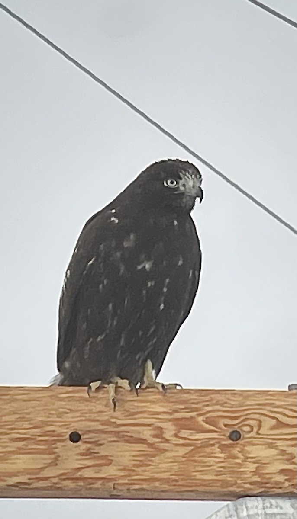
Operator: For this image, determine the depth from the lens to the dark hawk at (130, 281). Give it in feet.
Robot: 5.7 ft
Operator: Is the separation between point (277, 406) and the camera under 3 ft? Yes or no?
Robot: no
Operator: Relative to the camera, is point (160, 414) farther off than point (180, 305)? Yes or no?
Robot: no
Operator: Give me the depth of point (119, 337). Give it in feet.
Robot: 5.8 ft
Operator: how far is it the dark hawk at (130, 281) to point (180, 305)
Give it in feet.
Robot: 0.3 ft
